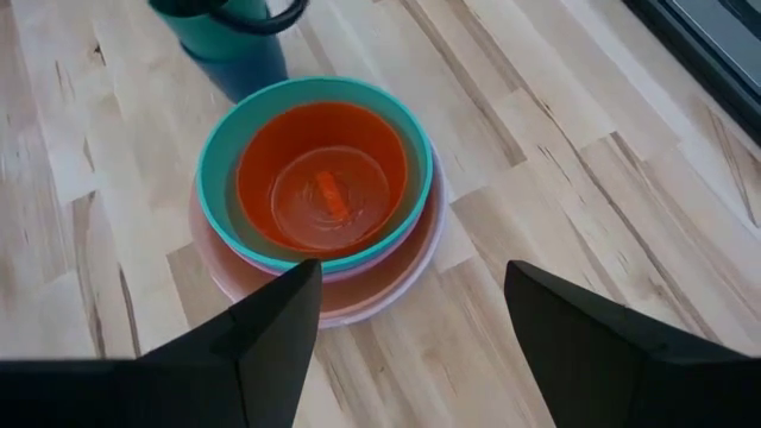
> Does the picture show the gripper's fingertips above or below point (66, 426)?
above
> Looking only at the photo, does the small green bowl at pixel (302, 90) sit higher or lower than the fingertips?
higher
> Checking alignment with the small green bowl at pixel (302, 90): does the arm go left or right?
left
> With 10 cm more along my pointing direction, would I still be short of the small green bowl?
yes
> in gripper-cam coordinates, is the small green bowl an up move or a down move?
up
